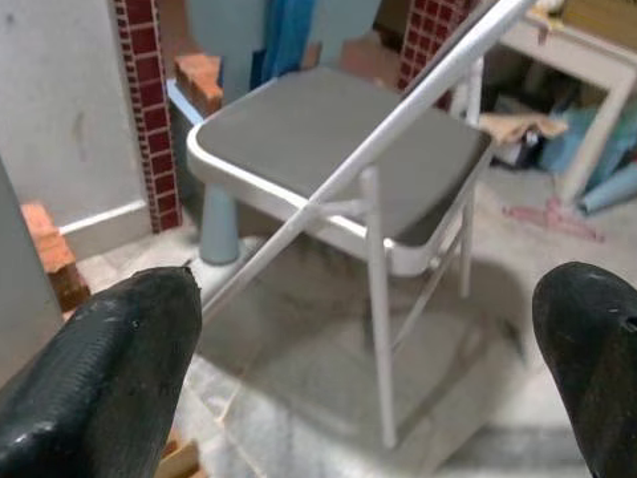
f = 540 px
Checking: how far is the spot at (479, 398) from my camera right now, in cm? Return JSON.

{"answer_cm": 94}

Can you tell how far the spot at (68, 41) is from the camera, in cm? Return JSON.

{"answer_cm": 90}

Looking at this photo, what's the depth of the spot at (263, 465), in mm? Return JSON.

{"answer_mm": 827}

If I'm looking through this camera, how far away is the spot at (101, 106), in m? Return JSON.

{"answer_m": 0.98}

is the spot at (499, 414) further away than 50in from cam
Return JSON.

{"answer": false}

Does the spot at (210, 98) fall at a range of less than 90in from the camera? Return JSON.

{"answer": true}

